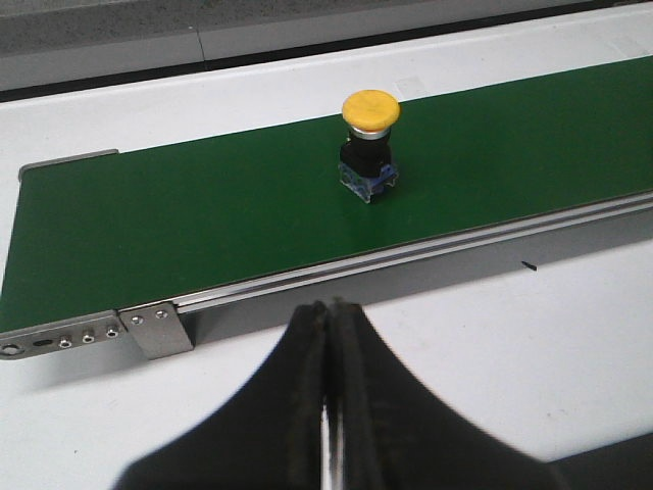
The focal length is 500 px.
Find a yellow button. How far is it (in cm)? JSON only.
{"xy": [368, 109], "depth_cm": 32.4}
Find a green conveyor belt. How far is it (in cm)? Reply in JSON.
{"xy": [123, 230], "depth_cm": 36.1}
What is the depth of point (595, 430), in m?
0.335
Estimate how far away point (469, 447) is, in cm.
6.4
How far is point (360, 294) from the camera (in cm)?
40.3
